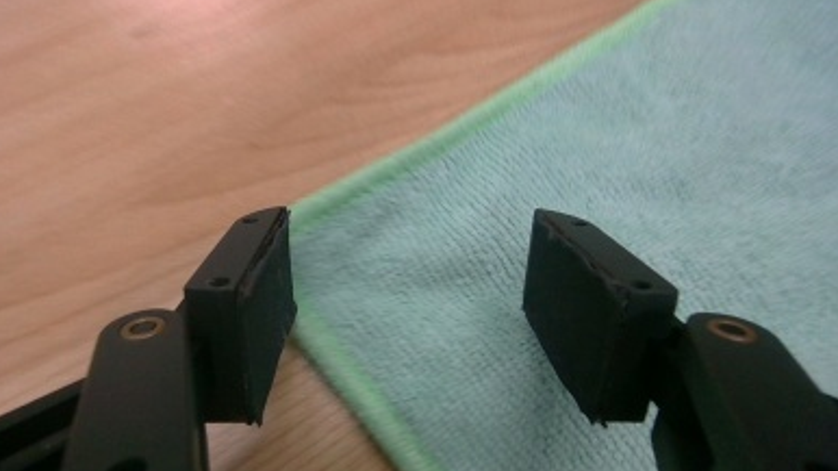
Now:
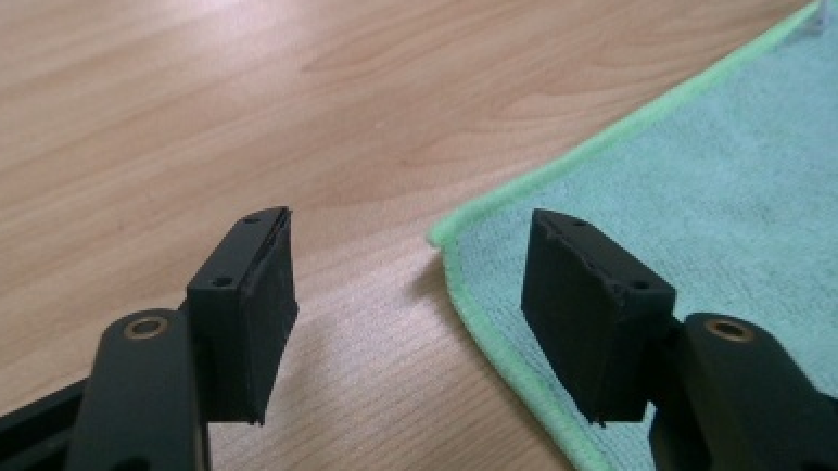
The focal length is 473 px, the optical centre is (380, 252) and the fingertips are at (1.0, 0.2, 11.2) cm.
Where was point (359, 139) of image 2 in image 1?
[198, 119]
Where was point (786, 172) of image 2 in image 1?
[706, 138]
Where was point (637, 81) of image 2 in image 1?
[541, 35]
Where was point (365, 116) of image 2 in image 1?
[208, 89]
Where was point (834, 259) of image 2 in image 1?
[757, 240]
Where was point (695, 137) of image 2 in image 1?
[603, 100]
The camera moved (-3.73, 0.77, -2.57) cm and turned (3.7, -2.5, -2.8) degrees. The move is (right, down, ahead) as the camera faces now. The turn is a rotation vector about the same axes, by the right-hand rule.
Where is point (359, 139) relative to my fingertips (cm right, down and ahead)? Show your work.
Match in image 1: (198, 119)
Lens distortion: small
Without the rotation = (198, 119) rotated by (-3.7, 2.5, 2.8) degrees = (230, 145)
Shift in x = 230 - 359 = -129 px
Pixels from centre = 230 - 380 = -150 px
Depth = (focal length · move right - pixels from centre · move ahead) / shift = (473 · (-3.73) - (-150) · (-2.57)) / (-129) = (-1764.29 - 385.5) / (-129) = -2149.79 / (-129) = 16.7 cm
Right of the camera = (x - centre x) · depth / focal length = (359 - 380) · 16.7 / 473 = -0.7 cm
Down from the camera = (y - centre y) · depth / focal length = (139 - 252) · 16.7 / 473 = -4.0 cm
Offset = (right, down, depth) - fingertips = (-0.7, -4.0, 16.7) - (1.0, 0.2, 11.2) = (-1.7, -4.2, 5.5) cm
Between the fingers? no
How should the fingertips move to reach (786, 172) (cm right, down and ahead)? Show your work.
Match in image 1: (706, 138)
Lens distortion: small
Without the rotation = (706, 138) rotated by (-3.7, 2.5, 2.8) degrees = (738, 184)
Shift in x = 738 - 786 = -48 px
Pixels from centre = 738 - 380 = 358 px
Depth = (focal length · move right - pixels from centre · move ahead) / shift = (473 · (-3.73) - 358 · (-2.57)) / (-48) = (-1764.29 - (-920.06)) / (-48) = -844.23 / (-48) = 17.6 cm
Right of the camera ≈ 15.3 cm
Down from the camera ≈ -3.0 cm
Offset = (right, down, depth) - fingertips = (15.3, -3.0, 17.6) - (1.0, 0.2, 11.2) = (14.3, -3.2, 6.4) cm
Between the fingers? no
